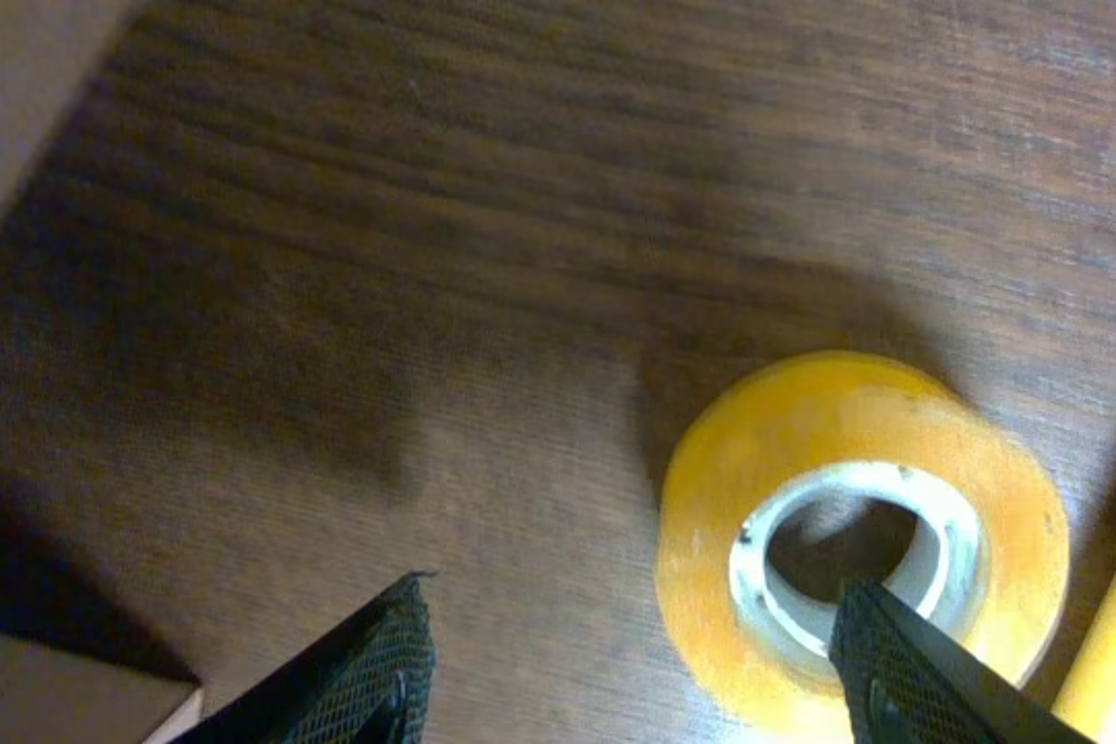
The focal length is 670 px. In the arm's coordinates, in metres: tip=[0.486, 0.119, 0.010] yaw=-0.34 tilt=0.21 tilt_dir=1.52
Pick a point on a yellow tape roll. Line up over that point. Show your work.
Yellow tape roll: pixel (976, 497)
Where the gripper would land: (645, 552)
Gap right in the image: about 0.045 m
Gap up in the image: about 0.020 m
Image right, in the arm's axes = (cos(yaw), sin(yaw)) = (cos(-0.34), sin(-0.34)) = (0.943, -0.333)
Image up, in the arm's axes = (-sin(yaw), cos(yaw)) = (0.333, 0.943)
Move = gap right * image right + gap up * image up = 0.045 * (0.943, -0.333) + 0.020 * (0.333, 0.943) = (0.049, 0.004) m
Target = tip + move = (0.486, 0.119) + (0.049, 0.004) = (0.535, 0.123) m
Length of the move = sqrt(0.049^2 + 0.004^2) = 0.049 m
Lined up already (within 0.02 m)? 0.049 >= 0.02, so no
